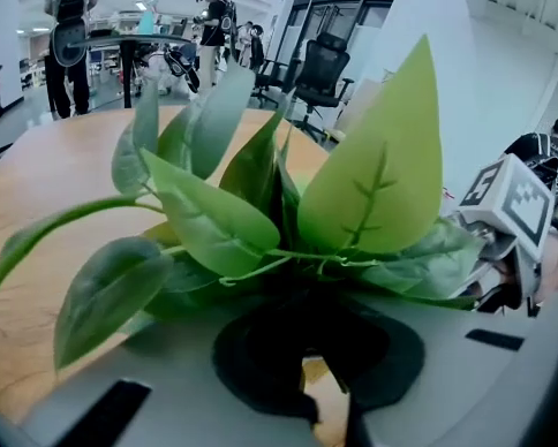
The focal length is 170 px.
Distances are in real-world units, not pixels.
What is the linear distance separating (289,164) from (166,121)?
0.40 meters

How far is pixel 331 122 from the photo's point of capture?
7.873ft

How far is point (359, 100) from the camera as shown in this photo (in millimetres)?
2003

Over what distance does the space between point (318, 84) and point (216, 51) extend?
1392 millimetres

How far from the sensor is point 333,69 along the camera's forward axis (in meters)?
1.50

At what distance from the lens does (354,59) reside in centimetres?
226.4

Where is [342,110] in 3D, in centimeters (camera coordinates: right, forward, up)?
(95.0, 222.9, 176.8)

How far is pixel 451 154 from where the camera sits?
137.1 centimetres

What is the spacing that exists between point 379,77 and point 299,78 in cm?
134.6

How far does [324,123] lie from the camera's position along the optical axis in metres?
2.40

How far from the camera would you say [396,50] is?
54.66 inches

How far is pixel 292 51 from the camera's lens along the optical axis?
334.8 centimetres

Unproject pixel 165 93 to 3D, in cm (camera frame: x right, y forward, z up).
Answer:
(-175.8, 198.1, 180.2)

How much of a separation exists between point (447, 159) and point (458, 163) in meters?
0.14

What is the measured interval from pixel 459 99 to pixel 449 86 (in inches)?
8.53

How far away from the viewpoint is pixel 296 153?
0.47 metres

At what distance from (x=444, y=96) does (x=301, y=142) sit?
2.37 meters

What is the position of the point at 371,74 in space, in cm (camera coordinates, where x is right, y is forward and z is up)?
(135.2, 184.2, 229.7)
